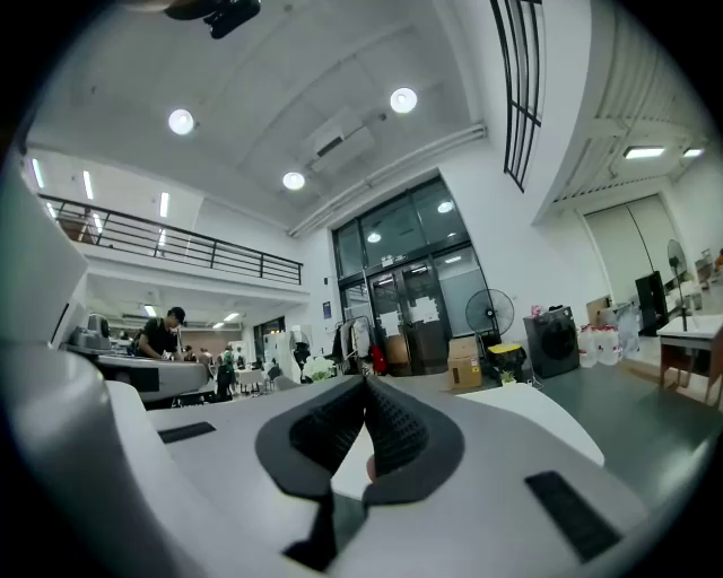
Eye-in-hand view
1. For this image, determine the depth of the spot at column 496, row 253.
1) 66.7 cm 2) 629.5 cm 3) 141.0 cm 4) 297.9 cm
4) 297.9 cm
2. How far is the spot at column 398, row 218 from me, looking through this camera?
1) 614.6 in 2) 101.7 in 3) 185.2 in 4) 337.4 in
3) 185.2 in
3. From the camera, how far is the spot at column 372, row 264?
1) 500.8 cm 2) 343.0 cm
1) 500.8 cm
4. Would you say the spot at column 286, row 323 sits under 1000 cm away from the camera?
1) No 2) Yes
2) Yes
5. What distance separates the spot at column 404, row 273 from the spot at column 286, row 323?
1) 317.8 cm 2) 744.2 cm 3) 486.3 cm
3) 486.3 cm
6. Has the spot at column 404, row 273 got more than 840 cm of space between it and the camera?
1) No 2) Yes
1) No
